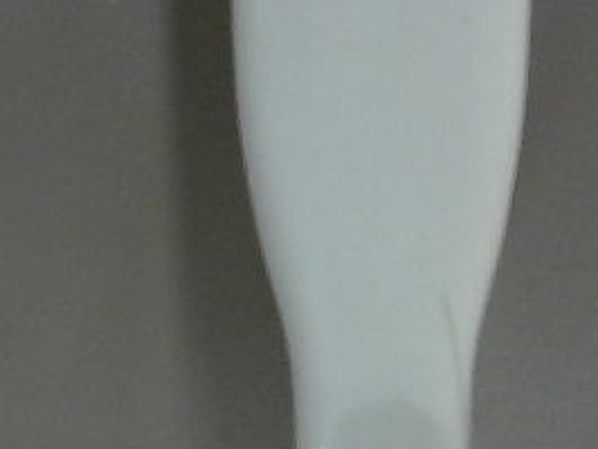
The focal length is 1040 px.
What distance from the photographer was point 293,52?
14.5 centimetres

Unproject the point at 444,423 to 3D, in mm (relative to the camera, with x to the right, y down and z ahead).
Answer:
(20, 28, 146)

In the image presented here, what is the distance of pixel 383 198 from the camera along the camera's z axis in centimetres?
14.4

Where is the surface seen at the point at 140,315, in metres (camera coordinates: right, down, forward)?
(-0.036, 0.020, 0.234)

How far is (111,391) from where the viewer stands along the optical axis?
238 millimetres

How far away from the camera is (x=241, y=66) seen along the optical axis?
151mm

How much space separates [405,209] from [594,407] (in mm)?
117

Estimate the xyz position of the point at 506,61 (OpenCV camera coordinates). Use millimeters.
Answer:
(30, -23, 148)

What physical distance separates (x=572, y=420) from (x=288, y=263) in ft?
0.389

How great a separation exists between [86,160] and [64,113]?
11 millimetres

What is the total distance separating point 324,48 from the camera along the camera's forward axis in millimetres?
143

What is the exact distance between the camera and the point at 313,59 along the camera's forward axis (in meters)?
0.144

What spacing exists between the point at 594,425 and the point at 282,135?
130 mm

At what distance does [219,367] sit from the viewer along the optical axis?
23.7 centimetres

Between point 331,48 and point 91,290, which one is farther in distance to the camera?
point 91,290

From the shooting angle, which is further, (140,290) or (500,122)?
(140,290)

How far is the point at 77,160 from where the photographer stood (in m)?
0.227

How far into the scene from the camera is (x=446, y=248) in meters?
0.146

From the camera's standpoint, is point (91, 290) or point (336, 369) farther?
point (91, 290)

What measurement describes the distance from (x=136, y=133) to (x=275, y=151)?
0.279 ft

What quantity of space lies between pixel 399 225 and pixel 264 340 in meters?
0.097
